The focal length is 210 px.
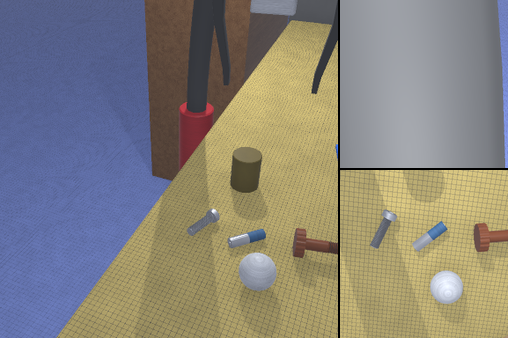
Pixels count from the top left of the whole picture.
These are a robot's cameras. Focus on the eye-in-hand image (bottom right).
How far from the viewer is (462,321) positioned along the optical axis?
413 mm

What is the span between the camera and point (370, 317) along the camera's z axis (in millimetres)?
411

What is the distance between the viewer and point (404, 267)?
0.39 m

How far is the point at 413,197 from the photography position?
35.7cm

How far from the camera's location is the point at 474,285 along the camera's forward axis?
395mm

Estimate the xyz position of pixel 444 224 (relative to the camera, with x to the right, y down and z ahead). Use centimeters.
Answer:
(3.6, -5.2, 36.8)

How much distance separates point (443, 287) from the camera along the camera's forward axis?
0.34 meters

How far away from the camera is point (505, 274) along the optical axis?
15.33 inches

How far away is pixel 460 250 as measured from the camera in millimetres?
379

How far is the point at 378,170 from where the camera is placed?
0.35m

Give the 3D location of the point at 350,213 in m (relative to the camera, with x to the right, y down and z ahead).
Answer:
(-0.129, -0.072, 0.364)

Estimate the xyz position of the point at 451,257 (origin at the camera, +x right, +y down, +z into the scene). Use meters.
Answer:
(0.050, 0.005, 0.382)
